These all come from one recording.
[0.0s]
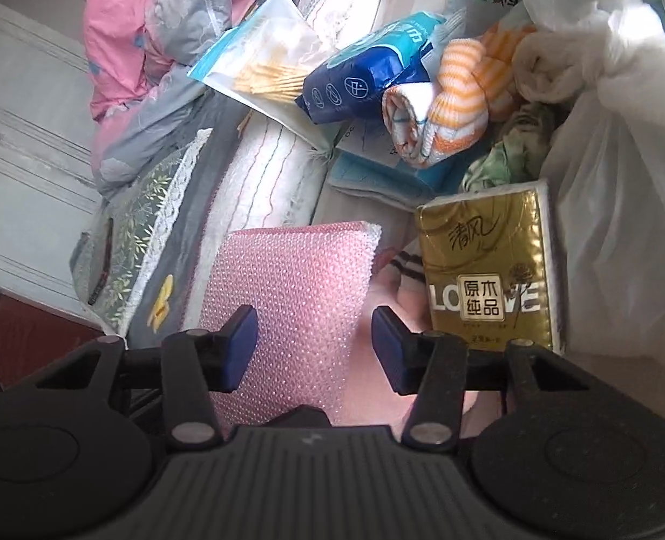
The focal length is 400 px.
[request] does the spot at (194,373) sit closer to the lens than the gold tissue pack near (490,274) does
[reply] yes
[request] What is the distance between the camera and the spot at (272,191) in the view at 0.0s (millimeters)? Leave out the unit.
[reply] 323
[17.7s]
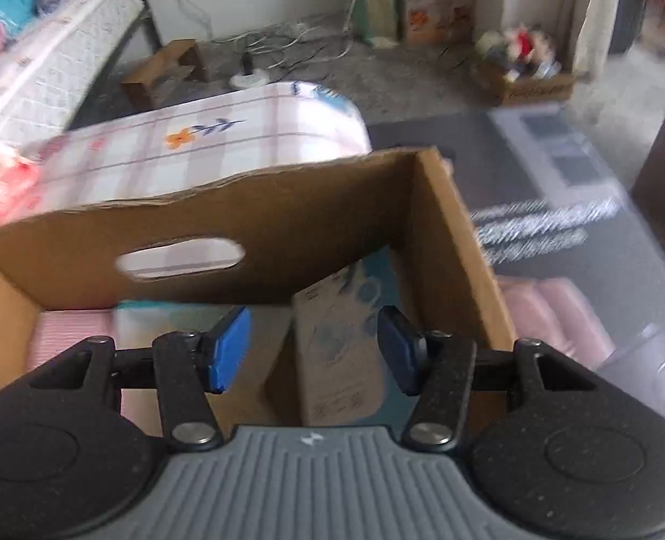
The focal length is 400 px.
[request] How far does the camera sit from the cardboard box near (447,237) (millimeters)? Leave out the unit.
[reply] 151
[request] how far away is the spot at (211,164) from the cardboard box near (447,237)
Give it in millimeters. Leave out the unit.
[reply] 270
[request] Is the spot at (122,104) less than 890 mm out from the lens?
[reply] no
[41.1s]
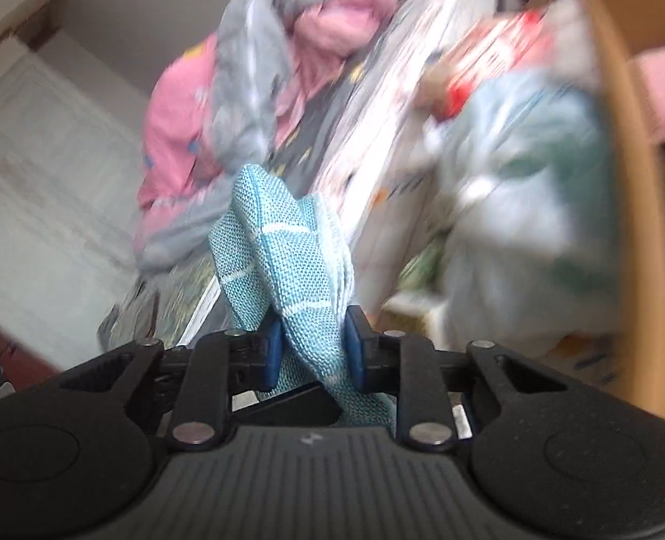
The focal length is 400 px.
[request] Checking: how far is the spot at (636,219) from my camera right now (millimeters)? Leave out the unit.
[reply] 138
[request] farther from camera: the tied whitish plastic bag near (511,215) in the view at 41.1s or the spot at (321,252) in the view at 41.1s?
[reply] tied whitish plastic bag near (511,215) in the view at 41.1s
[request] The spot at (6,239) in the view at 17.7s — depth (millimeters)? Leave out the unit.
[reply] 182
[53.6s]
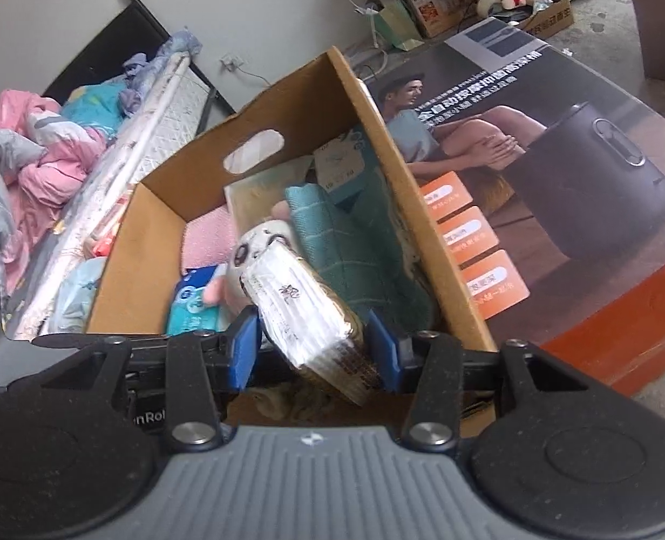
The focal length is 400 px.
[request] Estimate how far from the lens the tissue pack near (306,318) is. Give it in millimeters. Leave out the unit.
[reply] 124
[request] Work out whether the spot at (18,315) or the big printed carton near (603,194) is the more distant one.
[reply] spot at (18,315)
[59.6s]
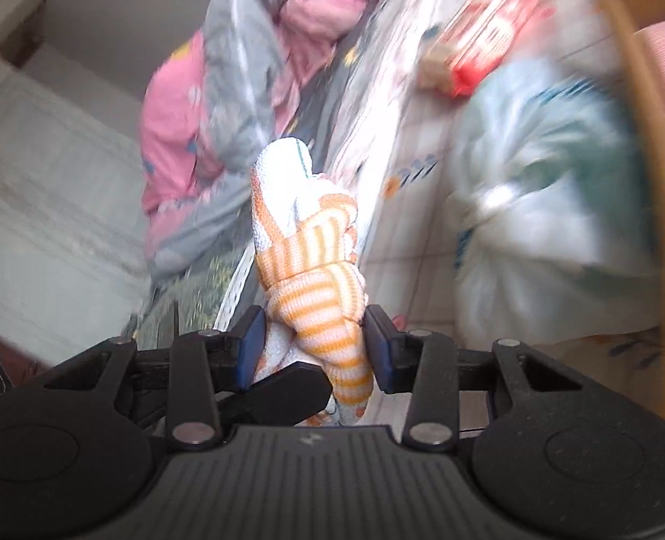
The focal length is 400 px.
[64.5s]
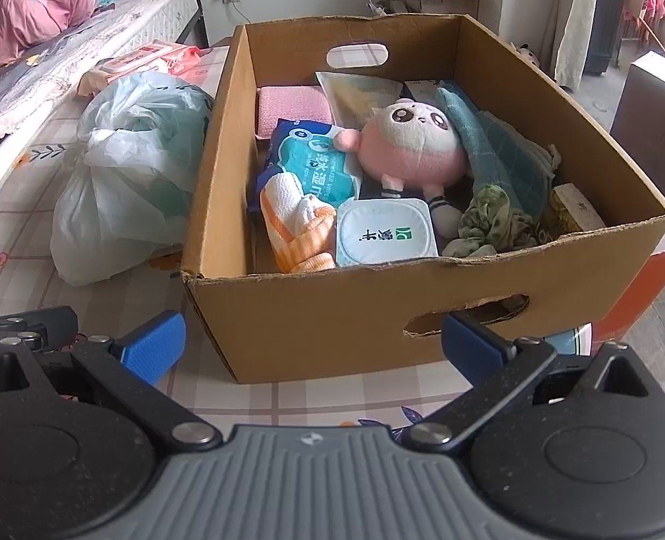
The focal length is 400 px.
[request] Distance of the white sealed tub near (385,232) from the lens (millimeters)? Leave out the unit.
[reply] 270
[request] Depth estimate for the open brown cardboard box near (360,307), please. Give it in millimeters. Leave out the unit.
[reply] 207
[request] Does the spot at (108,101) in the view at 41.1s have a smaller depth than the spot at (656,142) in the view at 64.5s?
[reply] no
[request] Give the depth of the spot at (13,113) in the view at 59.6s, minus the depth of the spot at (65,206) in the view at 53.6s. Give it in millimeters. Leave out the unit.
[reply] 963
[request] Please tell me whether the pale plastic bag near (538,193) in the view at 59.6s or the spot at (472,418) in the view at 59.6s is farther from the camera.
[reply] spot at (472,418) in the view at 59.6s
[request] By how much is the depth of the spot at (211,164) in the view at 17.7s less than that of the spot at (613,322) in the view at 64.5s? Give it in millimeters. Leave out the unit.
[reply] 167
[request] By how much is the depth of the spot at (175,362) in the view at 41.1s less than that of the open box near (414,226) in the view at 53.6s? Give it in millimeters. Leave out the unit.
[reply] 87
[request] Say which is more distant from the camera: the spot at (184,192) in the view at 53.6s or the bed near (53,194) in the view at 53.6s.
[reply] bed near (53,194) in the view at 53.6s
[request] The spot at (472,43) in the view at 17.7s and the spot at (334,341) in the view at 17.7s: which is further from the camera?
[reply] spot at (472,43) in the view at 17.7s
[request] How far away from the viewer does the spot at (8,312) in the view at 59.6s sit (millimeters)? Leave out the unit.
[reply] 2014
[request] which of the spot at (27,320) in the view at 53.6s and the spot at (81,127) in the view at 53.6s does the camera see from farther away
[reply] spot at (81,127) in the view at 53.6s
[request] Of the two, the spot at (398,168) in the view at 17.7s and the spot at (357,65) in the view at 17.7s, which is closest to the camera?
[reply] spot at (398,168) in the view at 17.7s
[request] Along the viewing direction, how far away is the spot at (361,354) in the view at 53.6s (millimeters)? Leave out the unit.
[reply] 125
